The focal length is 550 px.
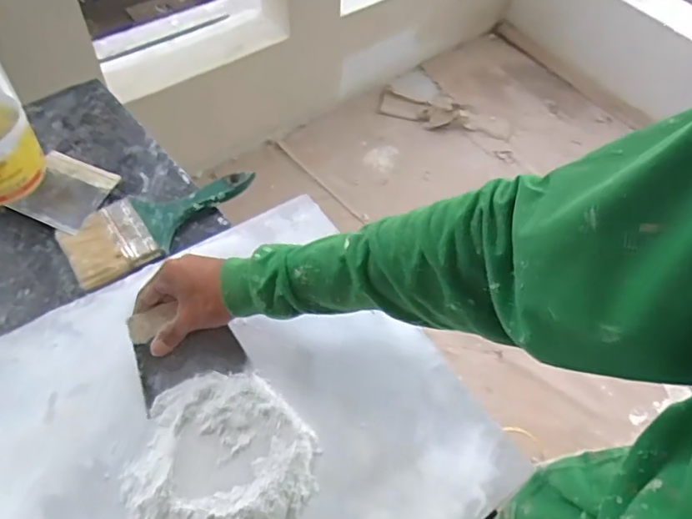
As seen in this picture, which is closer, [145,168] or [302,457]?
[302,457]

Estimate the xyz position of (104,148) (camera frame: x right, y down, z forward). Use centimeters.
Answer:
(-31.8, -14.6, 73.2)

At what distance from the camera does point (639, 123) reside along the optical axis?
1.985 metres

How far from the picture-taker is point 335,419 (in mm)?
544

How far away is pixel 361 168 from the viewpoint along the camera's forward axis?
182.0 cm

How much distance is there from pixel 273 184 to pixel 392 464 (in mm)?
1336

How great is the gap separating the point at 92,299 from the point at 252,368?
192 millimetres

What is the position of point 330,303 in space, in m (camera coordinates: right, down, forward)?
(-0.013, 0.038, 0.480)

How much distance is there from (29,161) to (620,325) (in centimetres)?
65.2

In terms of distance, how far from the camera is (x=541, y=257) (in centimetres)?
34.1

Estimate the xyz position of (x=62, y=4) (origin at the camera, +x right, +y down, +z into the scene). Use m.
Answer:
(-0.586, -0.526, 1.145)

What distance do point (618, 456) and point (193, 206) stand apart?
51.1 centimetres

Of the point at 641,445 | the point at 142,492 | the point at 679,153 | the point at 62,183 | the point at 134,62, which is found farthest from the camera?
the point at 134,62

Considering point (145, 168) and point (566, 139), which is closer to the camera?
point (145, 168)

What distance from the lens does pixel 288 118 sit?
6.361ft

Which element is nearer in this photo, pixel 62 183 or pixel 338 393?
pixel 338 393

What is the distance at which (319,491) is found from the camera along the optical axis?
505 mm

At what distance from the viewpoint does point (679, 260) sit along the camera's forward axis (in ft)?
0.875

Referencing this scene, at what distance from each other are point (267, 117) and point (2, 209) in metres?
1.310

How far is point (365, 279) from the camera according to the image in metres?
0.451

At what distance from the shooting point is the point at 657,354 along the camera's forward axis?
31.8cm

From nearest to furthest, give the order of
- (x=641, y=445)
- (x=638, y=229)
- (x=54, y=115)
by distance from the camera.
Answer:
(x=638, y=229), (x=641, y=445), (x=54, y=115)

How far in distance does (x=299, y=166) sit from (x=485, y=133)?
67.3 cm
